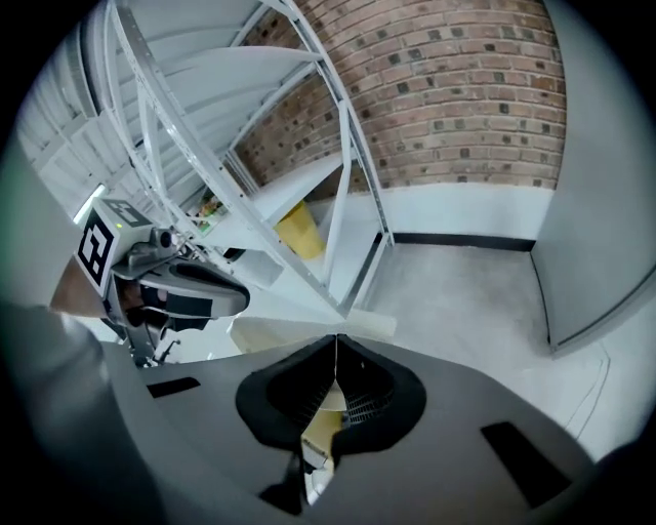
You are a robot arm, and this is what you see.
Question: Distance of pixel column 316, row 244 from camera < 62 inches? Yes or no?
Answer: yes

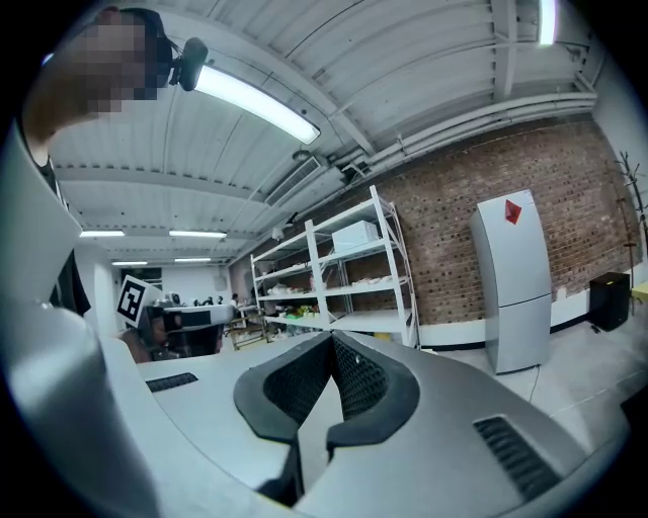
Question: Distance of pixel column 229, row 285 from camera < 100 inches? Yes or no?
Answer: no

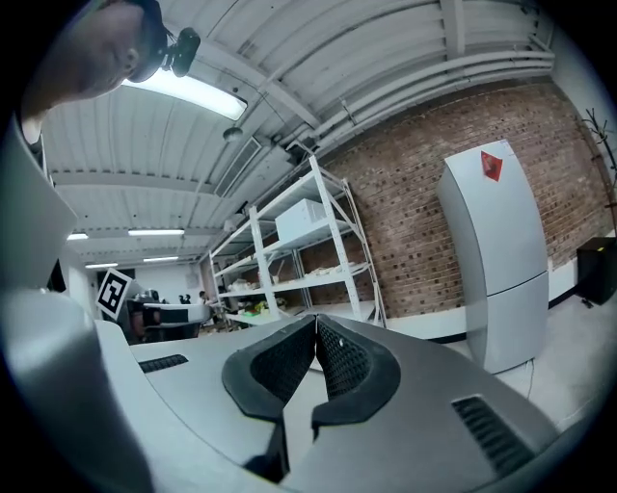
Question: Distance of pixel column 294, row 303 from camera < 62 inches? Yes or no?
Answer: no

